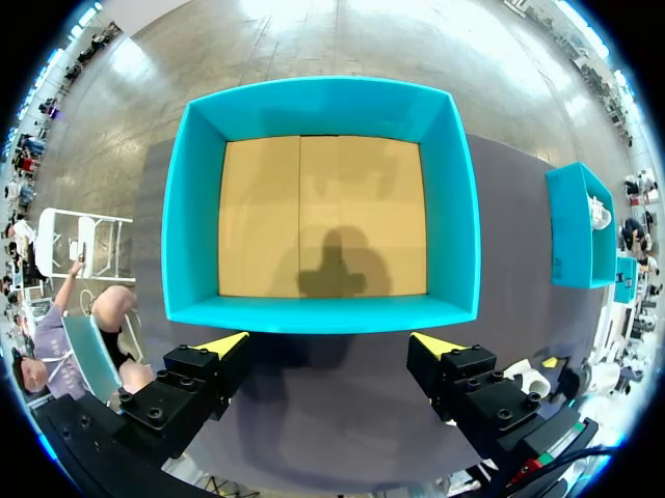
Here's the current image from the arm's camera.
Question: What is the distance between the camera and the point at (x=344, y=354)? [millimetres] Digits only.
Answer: 347

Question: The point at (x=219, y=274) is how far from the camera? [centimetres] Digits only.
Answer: 34.4

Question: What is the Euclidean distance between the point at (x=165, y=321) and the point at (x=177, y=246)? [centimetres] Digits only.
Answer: 24.0

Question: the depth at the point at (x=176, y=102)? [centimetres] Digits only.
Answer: 110.5

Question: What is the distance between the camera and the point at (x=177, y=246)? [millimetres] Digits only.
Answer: 234

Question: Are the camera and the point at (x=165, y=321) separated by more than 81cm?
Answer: no

